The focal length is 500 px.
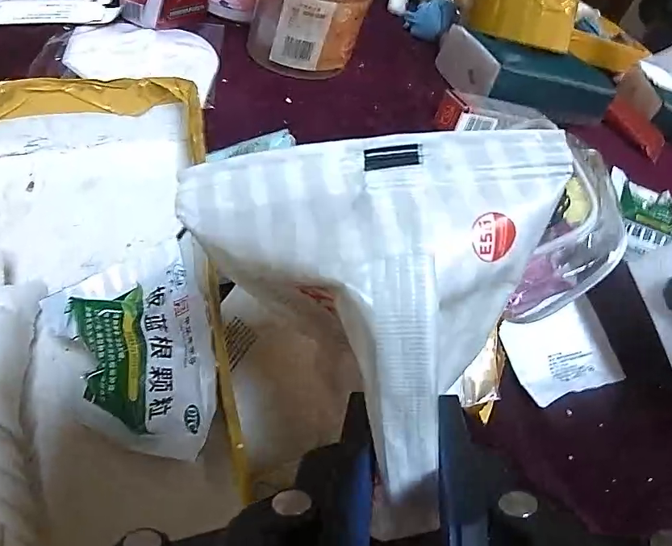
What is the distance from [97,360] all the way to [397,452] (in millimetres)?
111

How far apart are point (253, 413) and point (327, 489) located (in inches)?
3.42

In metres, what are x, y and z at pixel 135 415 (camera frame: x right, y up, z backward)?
(-0.068, -0.047, -0.153)

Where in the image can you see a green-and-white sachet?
(135, 355)

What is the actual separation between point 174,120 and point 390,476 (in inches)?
7.88

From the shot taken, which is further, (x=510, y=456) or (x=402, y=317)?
(x=510, y=456)

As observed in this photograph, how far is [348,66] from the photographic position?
36.6 cm

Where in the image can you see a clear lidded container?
[578, 251]

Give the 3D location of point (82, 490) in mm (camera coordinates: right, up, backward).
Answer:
(-87, -71, -140)

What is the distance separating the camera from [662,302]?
201mm

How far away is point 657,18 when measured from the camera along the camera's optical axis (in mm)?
2392

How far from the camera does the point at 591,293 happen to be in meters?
0.274

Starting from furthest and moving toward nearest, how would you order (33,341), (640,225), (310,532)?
1. (640,225)
2. (33,341)
3. (310,532)

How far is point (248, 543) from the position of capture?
2.75 inches

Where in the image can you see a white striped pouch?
[376,218]

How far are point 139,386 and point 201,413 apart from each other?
0.023m

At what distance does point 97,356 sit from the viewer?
6.18 inches

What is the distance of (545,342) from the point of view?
0.772 feet

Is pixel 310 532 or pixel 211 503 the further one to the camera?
pixel 211 503

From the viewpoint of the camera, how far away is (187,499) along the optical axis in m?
0.148
